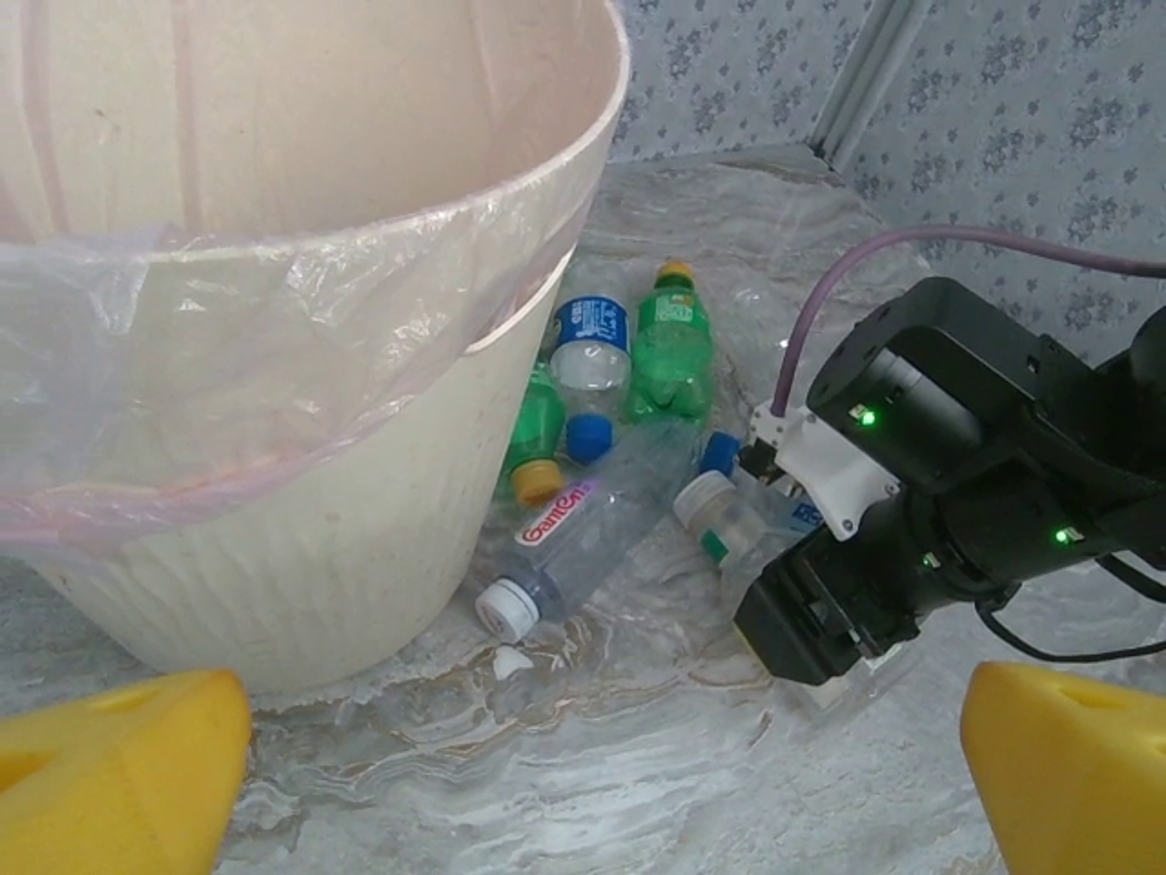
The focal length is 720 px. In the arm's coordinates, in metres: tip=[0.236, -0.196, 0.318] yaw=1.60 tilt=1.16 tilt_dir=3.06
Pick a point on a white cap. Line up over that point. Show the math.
White cap: pixel (707, 496)
Spot straight below the gripper: below the image
Gap right in the image ≈ 0.130 m
Gap up in the image ≈ 0.232 m
Image right, in the arm's axes = (cos(yaw), sin(yaw)) = (cos(1.60), sin(1.60)) = (-0.029, 1.000)
Image up, in the arm's axes = (-sin(yaw), cos(yaw)) = (-1.000, -0.029)
Move = gap right × image right + gap up × image up = 0.130 × (-0.029, 1.000) + 0.232 × (-1.000, -0.029) = (-0.236, 0.123) m
Goal = tip + move = (0.236, -0.196) + (-0.236, 0.123) = (0.000, -0.073) m
Distance to move = √((-0.236)² + 0.123²) = 0.266 m
Lined up to begin with (within 0.02 m)? 0.266 ≥ 0.02, so no
